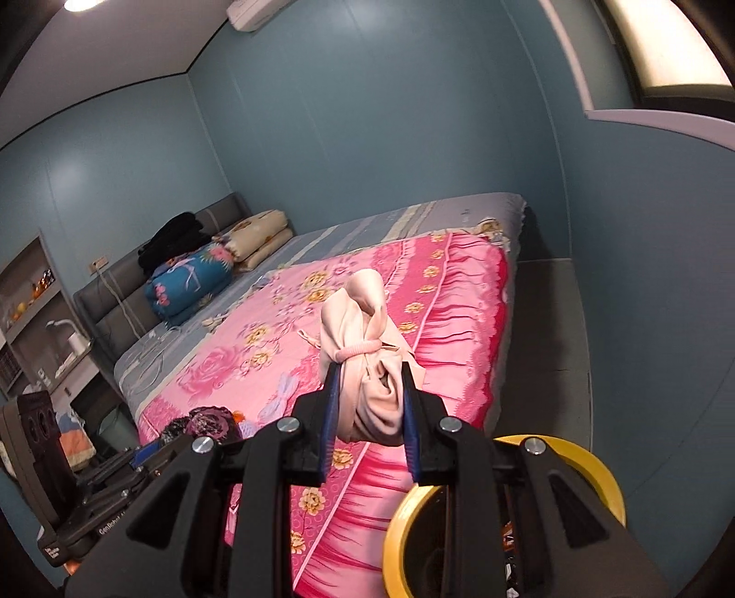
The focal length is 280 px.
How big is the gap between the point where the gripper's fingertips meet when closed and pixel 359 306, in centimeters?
3.4

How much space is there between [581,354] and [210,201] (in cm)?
301.6

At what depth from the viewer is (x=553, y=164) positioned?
1172 mm

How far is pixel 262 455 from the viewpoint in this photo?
67 millimetres

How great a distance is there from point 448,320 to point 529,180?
3.965ft

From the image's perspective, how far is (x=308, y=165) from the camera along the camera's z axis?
1932 millimetres

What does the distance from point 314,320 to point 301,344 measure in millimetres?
104

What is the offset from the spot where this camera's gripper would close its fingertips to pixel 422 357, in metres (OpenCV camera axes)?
(0.110, 0.086, 0.451)

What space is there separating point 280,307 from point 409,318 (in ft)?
1.972

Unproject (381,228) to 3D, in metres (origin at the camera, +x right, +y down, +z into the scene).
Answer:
(0.064, -0.397, 1.570)

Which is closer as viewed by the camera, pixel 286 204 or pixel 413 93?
pixel 413 93

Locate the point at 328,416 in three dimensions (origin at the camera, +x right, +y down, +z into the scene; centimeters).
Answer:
(-1.4, 4.0, 8.9)

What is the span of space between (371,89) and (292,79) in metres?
0.648

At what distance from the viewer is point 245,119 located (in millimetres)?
1897

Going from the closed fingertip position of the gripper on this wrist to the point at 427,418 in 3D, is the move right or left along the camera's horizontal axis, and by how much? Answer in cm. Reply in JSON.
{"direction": "right", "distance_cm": 1.8}

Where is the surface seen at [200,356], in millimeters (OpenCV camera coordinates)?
(-707, 240, 1008)

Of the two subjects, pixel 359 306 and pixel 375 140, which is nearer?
pixel 359 306

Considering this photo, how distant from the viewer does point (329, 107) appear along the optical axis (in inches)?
61.80

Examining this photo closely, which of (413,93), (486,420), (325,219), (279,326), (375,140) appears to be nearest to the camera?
(486,420)

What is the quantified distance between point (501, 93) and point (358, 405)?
1.646m

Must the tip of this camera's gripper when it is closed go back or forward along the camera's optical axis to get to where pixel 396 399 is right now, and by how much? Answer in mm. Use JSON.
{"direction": "back", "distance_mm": 23}

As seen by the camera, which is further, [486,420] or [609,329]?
[609,329]

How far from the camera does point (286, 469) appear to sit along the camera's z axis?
6.7cm

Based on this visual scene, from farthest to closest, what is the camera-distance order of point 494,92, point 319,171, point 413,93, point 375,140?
point 319,171
point 375,140
point 413,93
point 494,92

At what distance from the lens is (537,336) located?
1082 millimetres

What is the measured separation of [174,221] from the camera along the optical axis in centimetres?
155.6

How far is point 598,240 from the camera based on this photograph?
2.229 ft
